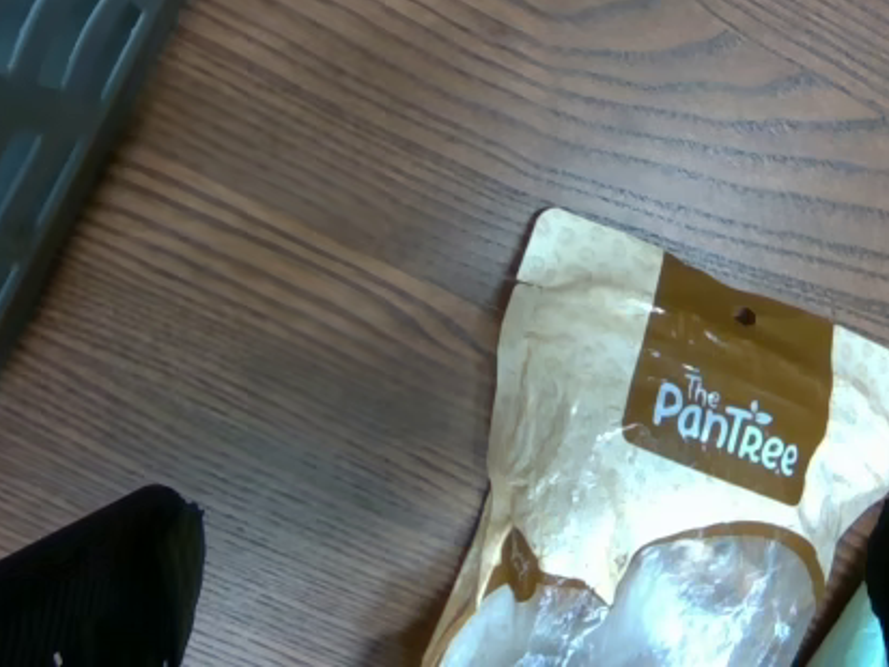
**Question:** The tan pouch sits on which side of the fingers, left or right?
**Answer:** right

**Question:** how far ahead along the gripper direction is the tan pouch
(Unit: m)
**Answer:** 0.102

